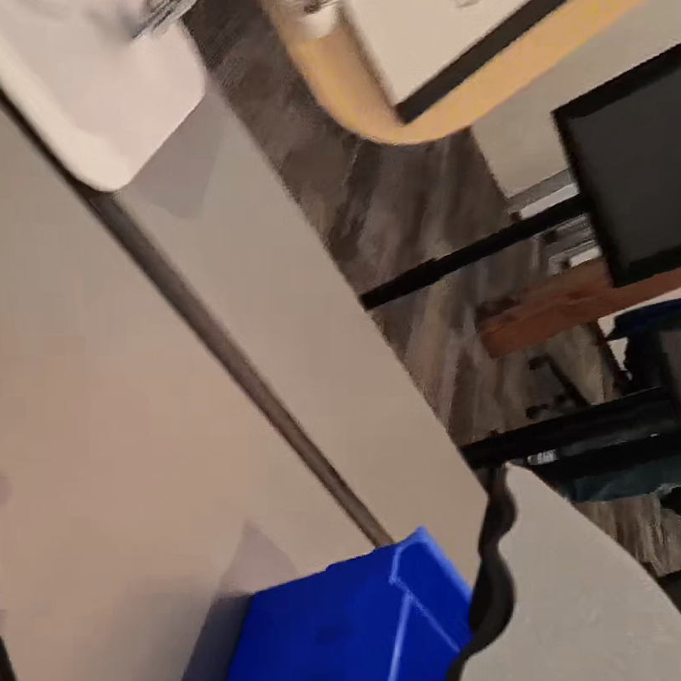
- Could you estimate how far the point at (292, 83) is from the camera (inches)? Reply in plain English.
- The point at (292, 83) sits 95.1 in from the camera.
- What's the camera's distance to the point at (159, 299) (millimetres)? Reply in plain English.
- The estimated depth of the point at (159, 299) from the camera is 359 mm.
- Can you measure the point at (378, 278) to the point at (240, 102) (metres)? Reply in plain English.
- The straight-line distance between the point at (378, 278) and the point at (240, 102) is 0.730 m.
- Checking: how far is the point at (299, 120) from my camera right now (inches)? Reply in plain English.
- The point at (299, 120) appears at a camera distance of 92.8 in.
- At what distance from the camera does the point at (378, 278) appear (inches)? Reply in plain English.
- The point at (378, 278) appears at a camera distance of 97.9 in.
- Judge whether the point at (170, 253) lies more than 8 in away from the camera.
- yes
